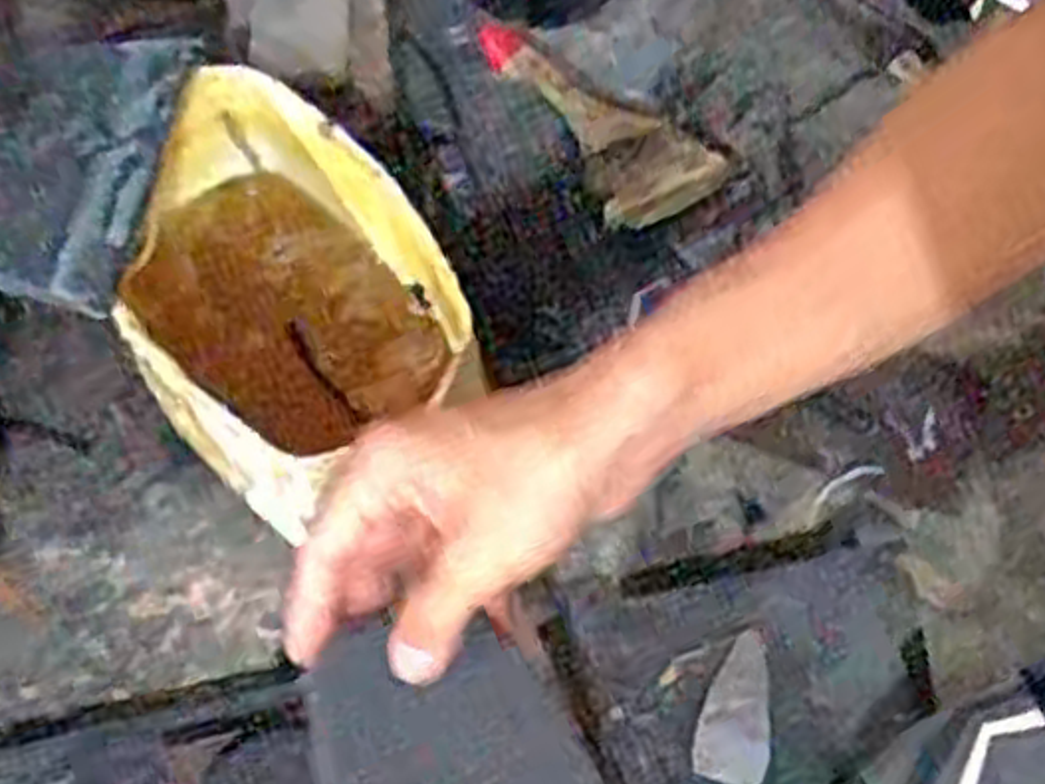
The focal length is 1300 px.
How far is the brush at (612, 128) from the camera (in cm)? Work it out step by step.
Edges: (476, 27), (730, 180)
Actual span across the line of sight: about 16.3 cm
Apparent span = sqrt((730 - 476)^2 + (180 - 27)^2) = 297 px
Depth = focal length * actual span / apparent span = 1300 * 16.3 / 297 = 71.3 cm
